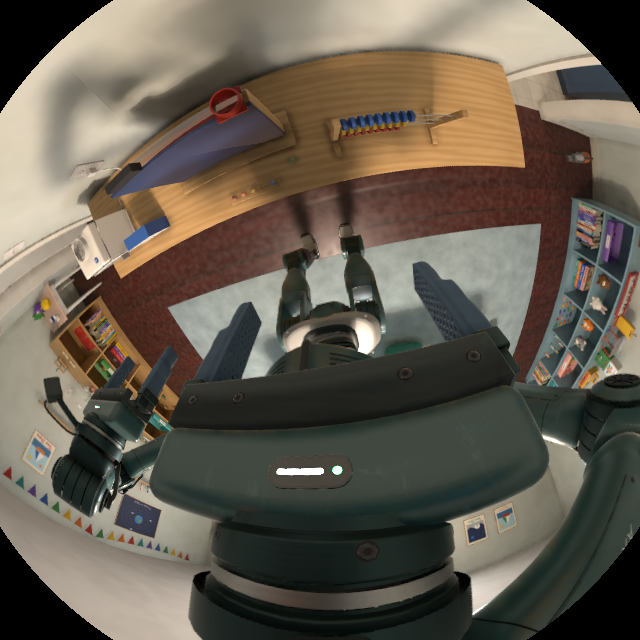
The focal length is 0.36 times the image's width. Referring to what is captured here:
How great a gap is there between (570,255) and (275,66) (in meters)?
2.719

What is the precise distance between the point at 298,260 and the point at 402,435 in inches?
38.90

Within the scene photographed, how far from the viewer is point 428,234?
137.6cm

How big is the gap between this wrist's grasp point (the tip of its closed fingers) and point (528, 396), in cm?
25.6

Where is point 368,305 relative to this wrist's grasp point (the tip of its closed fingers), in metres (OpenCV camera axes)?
(0.145, -0.028, 0.560)

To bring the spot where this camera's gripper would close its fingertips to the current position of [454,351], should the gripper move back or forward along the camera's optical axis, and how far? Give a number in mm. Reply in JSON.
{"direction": "back", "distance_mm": 94}

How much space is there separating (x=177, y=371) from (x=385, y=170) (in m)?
2.802

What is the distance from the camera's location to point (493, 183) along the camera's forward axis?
3.564ft

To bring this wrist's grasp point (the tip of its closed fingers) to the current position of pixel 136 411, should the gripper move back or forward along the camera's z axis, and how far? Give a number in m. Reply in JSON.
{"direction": "forward", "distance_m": 0.036}

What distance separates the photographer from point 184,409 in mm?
68

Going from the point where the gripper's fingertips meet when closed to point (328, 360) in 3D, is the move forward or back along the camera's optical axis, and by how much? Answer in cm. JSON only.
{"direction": "forward", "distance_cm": 23.3}

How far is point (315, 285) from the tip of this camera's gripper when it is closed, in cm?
150.9

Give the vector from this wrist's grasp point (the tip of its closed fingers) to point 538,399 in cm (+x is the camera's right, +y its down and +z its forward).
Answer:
(23.4, 10.5, 0.9)

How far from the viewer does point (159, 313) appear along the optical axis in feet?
6.041

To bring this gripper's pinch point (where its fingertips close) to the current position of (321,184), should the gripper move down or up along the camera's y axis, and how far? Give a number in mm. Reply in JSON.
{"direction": "up", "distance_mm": 385}

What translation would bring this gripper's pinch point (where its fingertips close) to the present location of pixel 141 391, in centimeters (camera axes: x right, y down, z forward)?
(-20.7, 9.7, 4.2)

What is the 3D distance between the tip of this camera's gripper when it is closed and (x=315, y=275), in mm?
1475

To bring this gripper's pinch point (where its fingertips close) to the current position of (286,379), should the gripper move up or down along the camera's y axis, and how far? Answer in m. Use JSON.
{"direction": "down", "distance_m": 0.035}

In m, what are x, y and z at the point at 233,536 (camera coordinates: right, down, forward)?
(-0.016, 0.041, 0.027)

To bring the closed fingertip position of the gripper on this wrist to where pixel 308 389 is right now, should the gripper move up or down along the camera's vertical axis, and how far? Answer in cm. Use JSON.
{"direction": "down", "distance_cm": 3.7}
